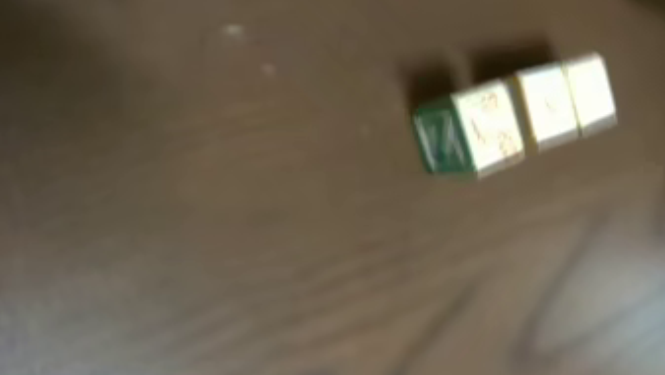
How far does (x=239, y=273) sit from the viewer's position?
0.23 m

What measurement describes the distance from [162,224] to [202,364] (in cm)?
4.8

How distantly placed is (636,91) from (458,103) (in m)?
0.18

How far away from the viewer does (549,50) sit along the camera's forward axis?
12.74 inches

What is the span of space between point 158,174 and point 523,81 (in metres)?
0.15

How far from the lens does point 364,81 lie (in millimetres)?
260

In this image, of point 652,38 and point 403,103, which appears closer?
point 403,103

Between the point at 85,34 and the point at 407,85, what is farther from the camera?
the point at 407,85

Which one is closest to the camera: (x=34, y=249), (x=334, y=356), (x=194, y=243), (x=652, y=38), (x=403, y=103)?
(x=34, y=249)

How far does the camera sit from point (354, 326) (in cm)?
24.8

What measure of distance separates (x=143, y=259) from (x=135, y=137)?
3.8cm

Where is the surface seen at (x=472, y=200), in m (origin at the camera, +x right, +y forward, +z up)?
(0.064, 0.286, -0.006)

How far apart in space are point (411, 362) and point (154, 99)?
0.462 feet

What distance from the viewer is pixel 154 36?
0.717 ft

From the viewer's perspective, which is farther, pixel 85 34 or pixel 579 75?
pixel 579 75

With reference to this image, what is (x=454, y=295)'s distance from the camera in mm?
275

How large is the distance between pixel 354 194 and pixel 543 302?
12.2 cm

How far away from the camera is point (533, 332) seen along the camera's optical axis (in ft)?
0.98

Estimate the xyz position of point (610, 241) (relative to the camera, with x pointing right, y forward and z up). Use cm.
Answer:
(15.5, 33.9, -3.0)

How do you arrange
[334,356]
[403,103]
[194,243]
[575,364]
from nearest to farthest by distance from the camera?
[194,243], [334,356], [403,103], [575,364]

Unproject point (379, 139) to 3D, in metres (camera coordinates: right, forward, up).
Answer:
(0.020, 0.262, 0.020)

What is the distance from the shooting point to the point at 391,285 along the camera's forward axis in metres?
0.26

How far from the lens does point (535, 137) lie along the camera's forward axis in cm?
26.9
